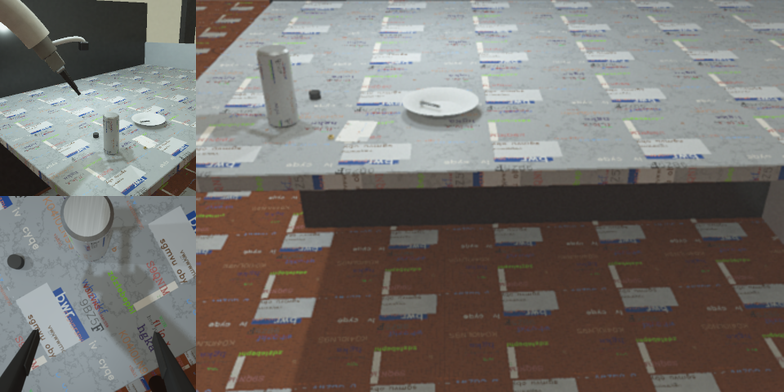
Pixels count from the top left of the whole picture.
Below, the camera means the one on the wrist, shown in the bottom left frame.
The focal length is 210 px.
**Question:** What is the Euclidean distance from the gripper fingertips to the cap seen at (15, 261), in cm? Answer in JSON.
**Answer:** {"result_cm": 25.6}

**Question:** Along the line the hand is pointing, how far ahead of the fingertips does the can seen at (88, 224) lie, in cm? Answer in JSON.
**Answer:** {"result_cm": 12.6}

